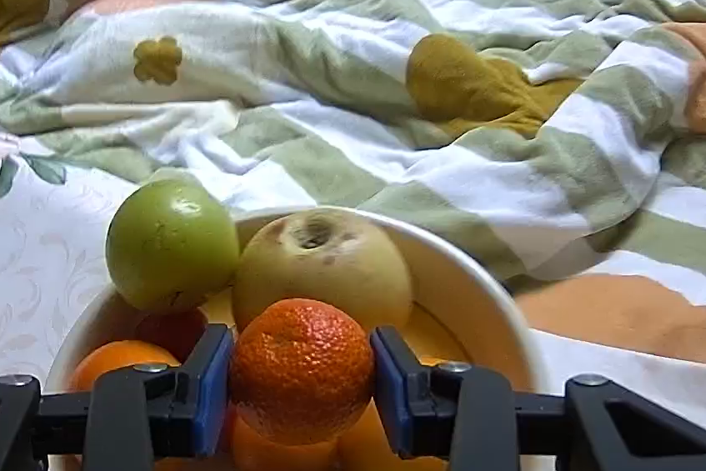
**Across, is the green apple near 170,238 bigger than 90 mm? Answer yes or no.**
no

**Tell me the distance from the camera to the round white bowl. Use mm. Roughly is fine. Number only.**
251

